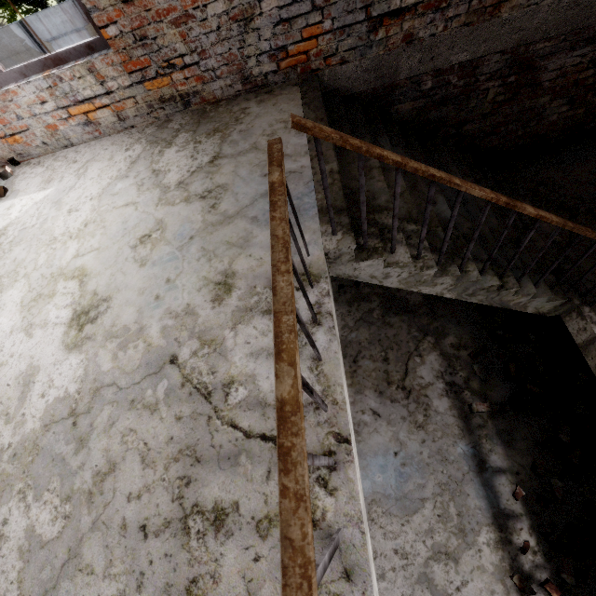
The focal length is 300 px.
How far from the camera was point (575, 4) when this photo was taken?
2865 millimetres

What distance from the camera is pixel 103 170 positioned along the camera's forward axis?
3.24 m

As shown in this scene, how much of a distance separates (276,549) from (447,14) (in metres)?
4.41

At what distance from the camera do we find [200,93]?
3.29m

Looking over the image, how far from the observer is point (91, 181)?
3193 millimetres

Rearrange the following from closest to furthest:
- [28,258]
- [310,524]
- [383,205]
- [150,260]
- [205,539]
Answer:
1. [310,524]
2. [205,539]
3. [150,260]
4. [383,205]
5. [28,258]

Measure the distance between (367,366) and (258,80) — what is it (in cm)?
428

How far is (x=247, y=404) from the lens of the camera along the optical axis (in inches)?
64.6

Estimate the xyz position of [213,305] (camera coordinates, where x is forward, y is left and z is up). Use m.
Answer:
(2.02, 0.57, -0.05)

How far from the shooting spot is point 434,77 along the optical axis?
3.33 meters

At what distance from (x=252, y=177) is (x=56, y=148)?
9.67ft

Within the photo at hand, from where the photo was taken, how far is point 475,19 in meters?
2.91

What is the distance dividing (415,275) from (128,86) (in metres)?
3.55

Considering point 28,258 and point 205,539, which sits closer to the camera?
point 205,539

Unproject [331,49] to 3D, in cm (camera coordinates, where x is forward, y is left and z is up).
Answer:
(304, -35, 253)

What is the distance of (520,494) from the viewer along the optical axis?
3.77 meters

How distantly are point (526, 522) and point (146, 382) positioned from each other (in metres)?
4.77

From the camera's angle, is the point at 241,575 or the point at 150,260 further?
the point at 150,260

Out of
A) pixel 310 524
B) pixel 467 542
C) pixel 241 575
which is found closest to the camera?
pixel 310 524

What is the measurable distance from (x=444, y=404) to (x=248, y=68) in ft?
16.6

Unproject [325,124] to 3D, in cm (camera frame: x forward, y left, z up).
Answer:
(272, -25, 159)

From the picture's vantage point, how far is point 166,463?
159 cm
